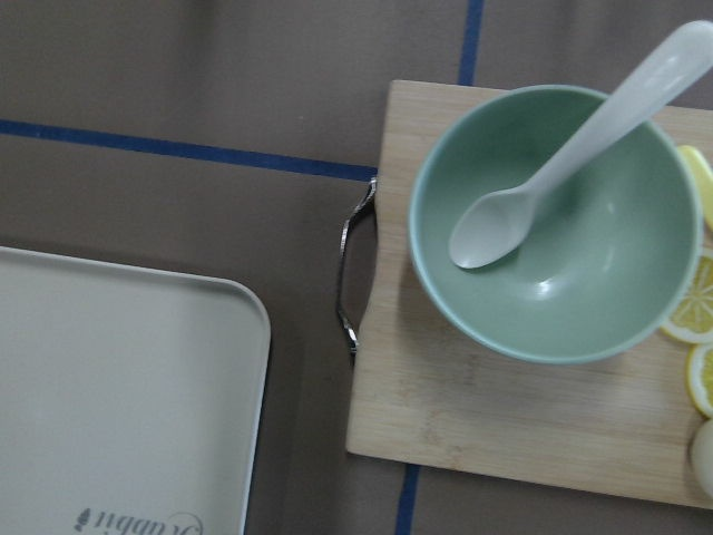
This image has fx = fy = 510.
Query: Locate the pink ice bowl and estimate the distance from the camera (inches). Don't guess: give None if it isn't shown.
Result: None
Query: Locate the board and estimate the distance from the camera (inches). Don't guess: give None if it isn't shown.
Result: (x=479, y=414), 12 in
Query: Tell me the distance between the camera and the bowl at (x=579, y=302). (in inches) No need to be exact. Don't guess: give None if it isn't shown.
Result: 11 in
